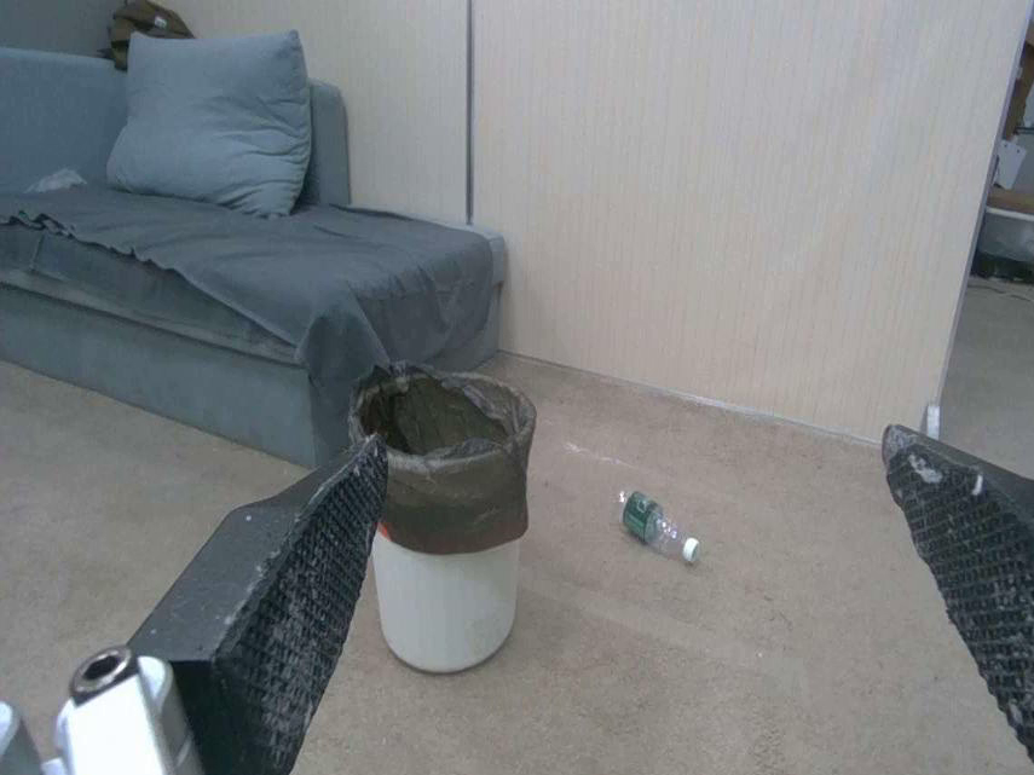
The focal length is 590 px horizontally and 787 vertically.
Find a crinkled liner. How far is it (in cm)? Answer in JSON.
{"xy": [485, 455], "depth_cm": 71.6}
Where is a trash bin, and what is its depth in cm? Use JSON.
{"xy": [445, 409], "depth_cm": 89.7}
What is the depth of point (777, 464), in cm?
142.3
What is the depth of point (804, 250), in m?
1.493
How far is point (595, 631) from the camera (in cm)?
91.0
